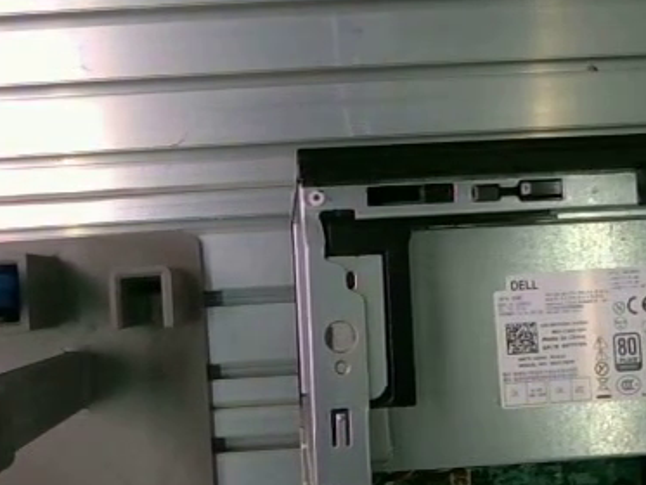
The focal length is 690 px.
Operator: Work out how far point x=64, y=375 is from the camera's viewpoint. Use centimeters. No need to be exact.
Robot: Around 33 centimeters.
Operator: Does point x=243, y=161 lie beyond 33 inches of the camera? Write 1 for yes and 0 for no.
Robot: 0
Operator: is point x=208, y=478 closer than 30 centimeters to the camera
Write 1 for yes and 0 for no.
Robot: 0
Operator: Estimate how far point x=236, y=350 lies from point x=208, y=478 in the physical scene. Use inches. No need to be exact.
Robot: I'd say 3 inches.
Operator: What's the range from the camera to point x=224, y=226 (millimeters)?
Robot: Looks like 375 millimeters.
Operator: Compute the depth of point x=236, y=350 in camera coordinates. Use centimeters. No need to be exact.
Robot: Roughly 37 centimeters from the viewpoint.
